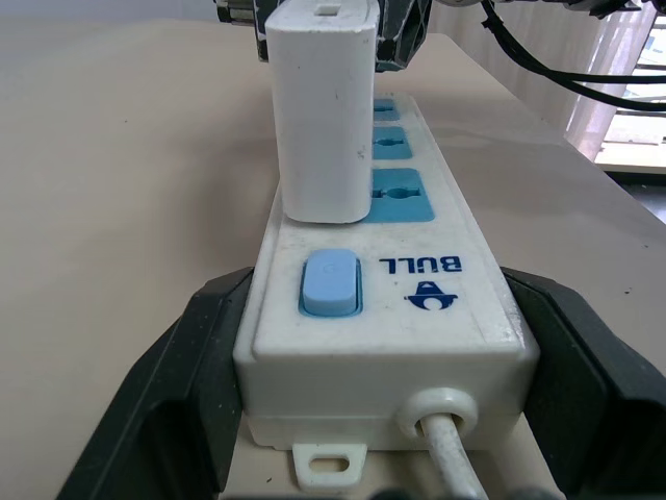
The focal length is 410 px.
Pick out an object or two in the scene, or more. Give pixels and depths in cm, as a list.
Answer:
- blue switch (329, 282): 8.4 cm
- charger (323, 114): 8.6 cm

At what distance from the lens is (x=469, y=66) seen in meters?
0.413

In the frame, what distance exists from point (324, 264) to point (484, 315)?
34 millimetres

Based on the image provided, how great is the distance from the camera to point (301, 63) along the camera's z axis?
79 mm

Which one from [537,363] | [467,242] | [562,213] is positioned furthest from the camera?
[562,213]

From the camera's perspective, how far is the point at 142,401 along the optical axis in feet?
0.198

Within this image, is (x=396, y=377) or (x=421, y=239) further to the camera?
(x=421, y=239)

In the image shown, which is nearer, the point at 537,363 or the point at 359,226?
the point at 537,363

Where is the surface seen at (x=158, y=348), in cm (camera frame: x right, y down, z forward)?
(-2.9, 1.6, 6.8)

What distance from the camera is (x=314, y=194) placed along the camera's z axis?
0.099 metres

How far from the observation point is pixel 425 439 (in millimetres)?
82

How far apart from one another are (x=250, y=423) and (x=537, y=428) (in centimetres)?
5.7

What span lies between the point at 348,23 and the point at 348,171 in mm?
31

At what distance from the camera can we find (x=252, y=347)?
7.6cm

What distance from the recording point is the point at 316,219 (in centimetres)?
10.3

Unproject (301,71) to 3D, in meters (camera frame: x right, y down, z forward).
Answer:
(-0.006, -0.036, 0.080)

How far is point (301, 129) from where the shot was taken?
0.294ft
